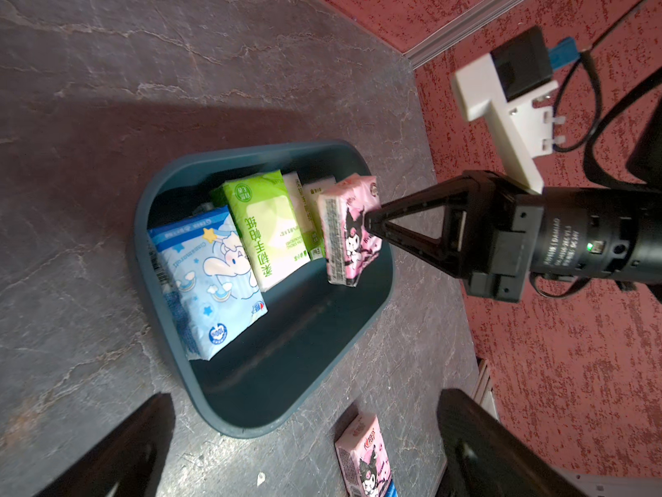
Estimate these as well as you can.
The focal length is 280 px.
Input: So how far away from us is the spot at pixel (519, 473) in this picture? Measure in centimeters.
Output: roughly 6.6 centimeters
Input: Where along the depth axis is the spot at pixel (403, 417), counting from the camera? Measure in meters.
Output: roughly 0.416 meters
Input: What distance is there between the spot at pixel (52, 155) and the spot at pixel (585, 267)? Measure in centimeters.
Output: roughly 33.5 centimeters
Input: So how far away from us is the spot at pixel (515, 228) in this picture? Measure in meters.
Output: roughly 0.171 meters
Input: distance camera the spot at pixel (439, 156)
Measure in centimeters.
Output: roughly 72.3 centimeters
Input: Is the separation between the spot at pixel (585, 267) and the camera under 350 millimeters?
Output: yes
